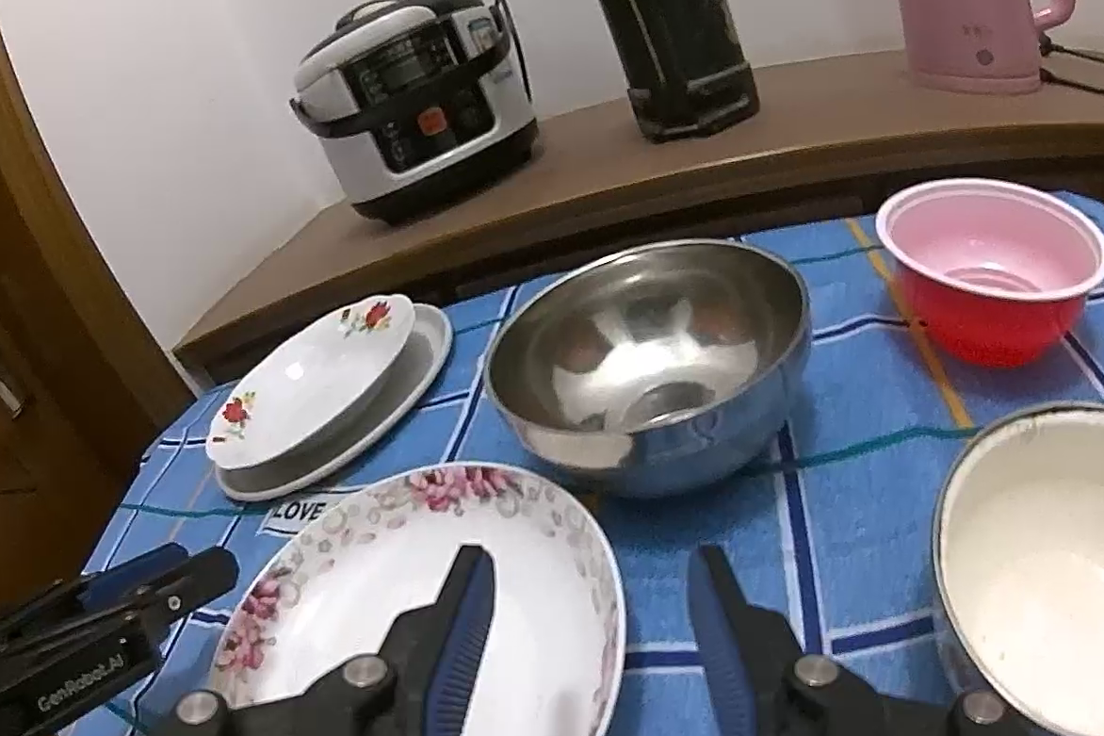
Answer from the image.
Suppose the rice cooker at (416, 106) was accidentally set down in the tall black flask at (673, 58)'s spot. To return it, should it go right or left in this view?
left
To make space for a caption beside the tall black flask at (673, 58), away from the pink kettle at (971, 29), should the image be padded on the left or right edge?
left
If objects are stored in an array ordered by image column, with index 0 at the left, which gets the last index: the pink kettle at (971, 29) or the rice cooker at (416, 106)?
the pink kettle
